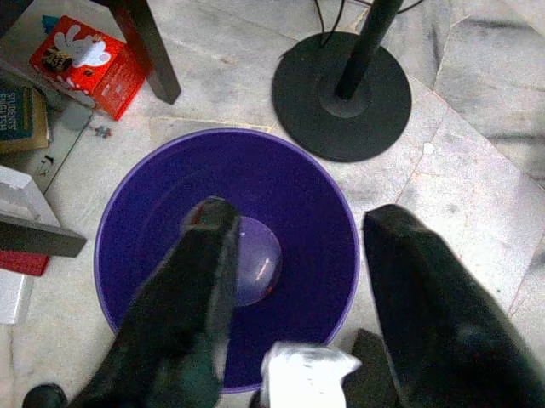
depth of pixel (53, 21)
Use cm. 66.7
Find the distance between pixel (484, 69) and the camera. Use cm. 75.9
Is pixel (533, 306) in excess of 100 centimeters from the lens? no
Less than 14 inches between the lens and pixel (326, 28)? no
